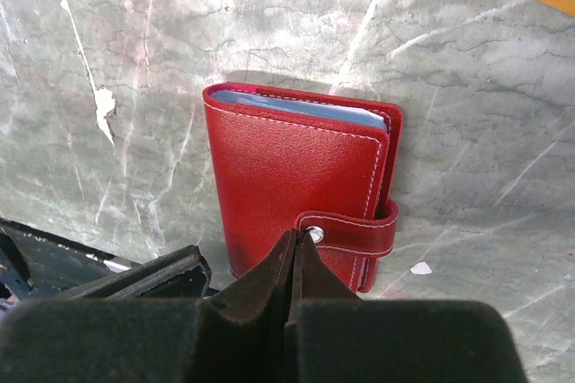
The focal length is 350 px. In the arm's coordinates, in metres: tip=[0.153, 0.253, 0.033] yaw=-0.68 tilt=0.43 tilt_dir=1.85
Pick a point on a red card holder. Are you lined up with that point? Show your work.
Red card holder: at (300, 178)
Spot straight below the gripper: (316, 203)
Gap right in the picture ≈ -0.001 m
Gap up in the picture ≈ 0.024 m
Picture right, in the arm's axes = (cos(yaw), sin(yaw)) = (cos(-0.68), sin(-0.68)) = (0.778, -0.629)
Picture up, in the arm's axes = (-sin(yaw), cos(yaw)) = (0.629, 0.778)
Move = gap right × picture right + gap up × picture up = -0.001 × (0.778, -0.629) + 0.024 × (0.629, 0.778) = (0.014, 0.019) m
Target = tip + move = (0.153, 0.253) + (0.014, 0.019) = (0.167, 0.272) m
Length of the move = √(0.014² + 0.019²) = 0.024 m
Lined up (within 0.02 m)? 0.024 ≥ 0.02, so no
